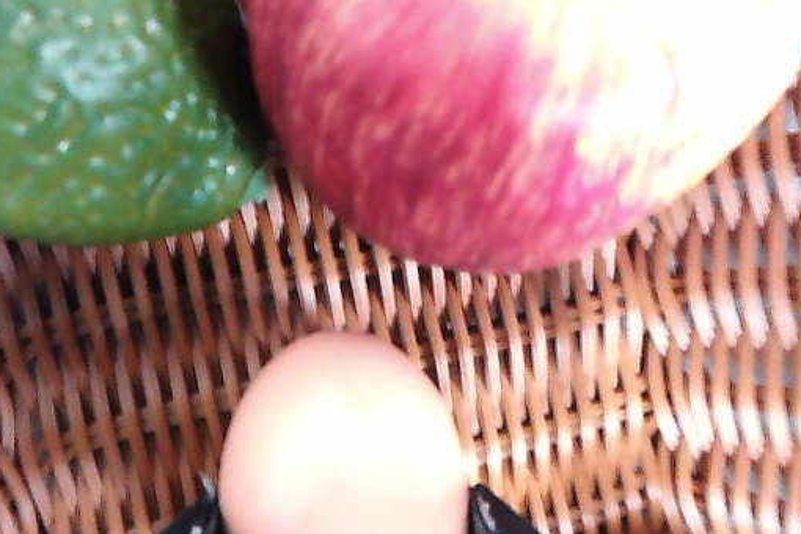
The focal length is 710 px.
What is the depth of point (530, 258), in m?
0.09
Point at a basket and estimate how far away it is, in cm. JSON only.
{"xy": [38, 395], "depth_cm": 14.1}
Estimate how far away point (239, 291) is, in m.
0.14
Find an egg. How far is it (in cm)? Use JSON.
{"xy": [344, 481], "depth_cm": 10.7}
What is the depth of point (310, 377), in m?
0.11
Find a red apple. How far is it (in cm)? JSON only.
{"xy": [492, 115], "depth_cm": 7.1}
